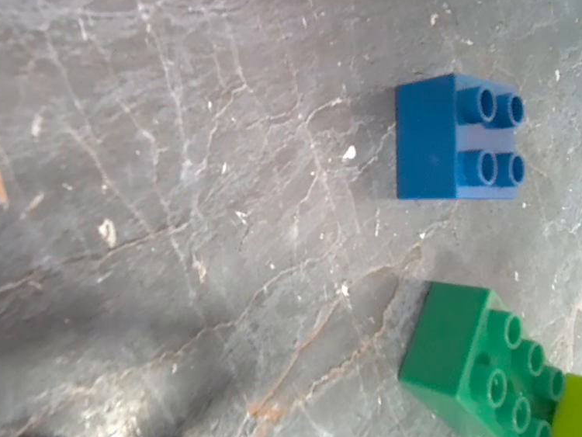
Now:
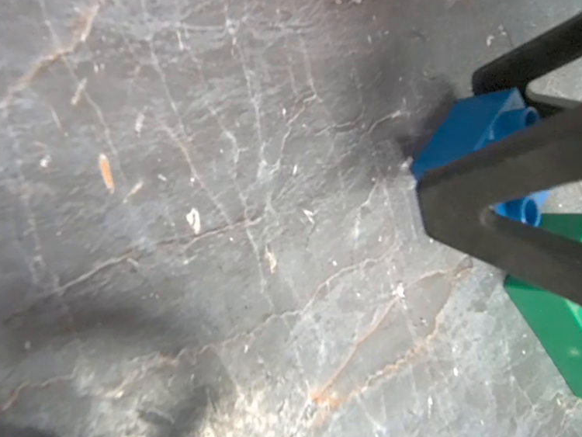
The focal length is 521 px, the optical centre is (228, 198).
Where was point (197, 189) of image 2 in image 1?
[110, 196]
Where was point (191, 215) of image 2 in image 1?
[104, 227]
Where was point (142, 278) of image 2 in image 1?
[47, 302]
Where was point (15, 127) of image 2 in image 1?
out of view
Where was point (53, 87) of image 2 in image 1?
out of view
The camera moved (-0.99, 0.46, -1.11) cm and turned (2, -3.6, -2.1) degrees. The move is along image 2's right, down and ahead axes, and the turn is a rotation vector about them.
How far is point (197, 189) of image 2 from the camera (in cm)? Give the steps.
Match in image 1: (110, 196)
Lens distortion: small
Corrected for the turn = (110, 196) rotated by (-2, 3.6, 2.1) degrees = (144, 210)
Shift in x = 144 - 197 = -53 px
Pixels from centre = 144 - 228 = -84 px
Depth = (focal length * move right - pixels from centre * move ahead) / shift = (521 * (-0.99) - (-84) * (-1.11)) / (-53) = (-515.79 - 93.24) / (-53) = -609.03 / (-53) = 11.5 cm
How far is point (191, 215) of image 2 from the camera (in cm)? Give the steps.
Match in image 1: (104, 227)
Lens distortion: small
Corrected for the turn = (104, 227) rotated by (-2, 3.6, 2.1) degrees = (137, 241)
Shift in x = 137 - 191 = -54 px
Pixels from centre = 137 - 228 = -91 px
Depth = (focal length * move right - pixels from centre * move ahead) / shift = (521 * (-0.99) - (-91) * (-1.11)) / (-54) = (-515.79 - 101.01) / (-54) = -616.8 / (-54) = 11.4 cm
